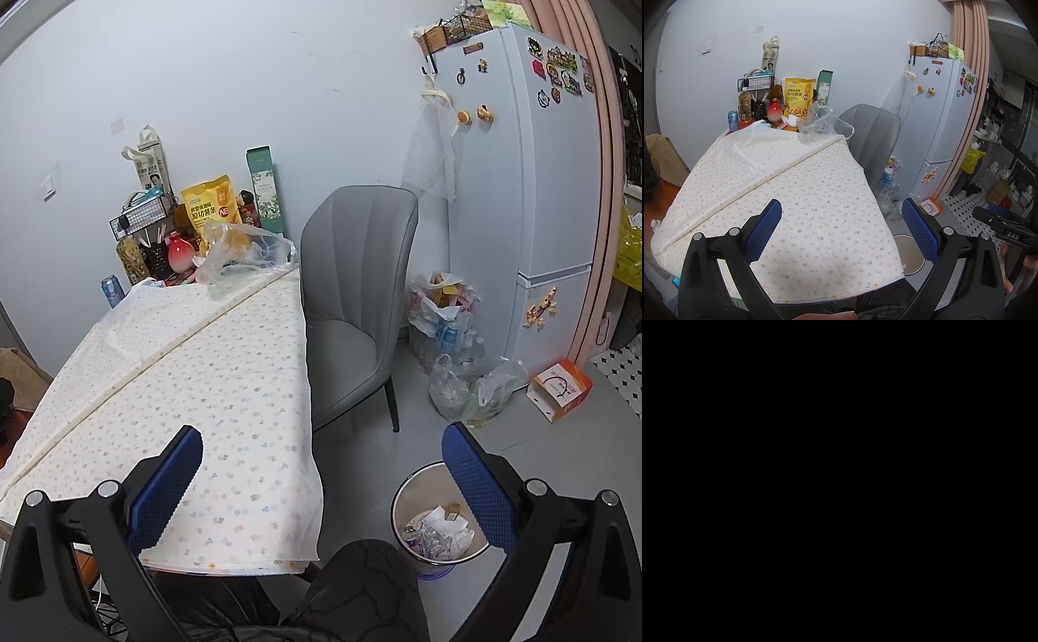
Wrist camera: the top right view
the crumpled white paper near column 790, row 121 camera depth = 0.876 m.
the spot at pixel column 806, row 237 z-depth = 0.306 m.
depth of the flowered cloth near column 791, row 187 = 0.437 m.
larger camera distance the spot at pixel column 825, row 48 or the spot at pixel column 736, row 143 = The spot at pixel column 825, row 48.
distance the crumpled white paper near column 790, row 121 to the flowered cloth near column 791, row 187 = 0.563 m.
